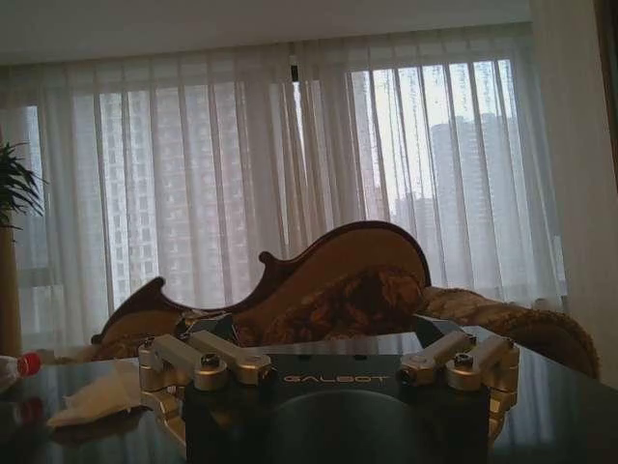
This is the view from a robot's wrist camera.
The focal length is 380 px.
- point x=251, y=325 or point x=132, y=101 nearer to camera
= point x=251, y=325
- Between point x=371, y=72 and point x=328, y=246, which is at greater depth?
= point x=371, y=72
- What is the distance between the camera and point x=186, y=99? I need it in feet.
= 8.3
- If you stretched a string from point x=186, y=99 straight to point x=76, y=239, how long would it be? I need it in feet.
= 3.9
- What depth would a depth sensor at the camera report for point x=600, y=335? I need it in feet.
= 6.0
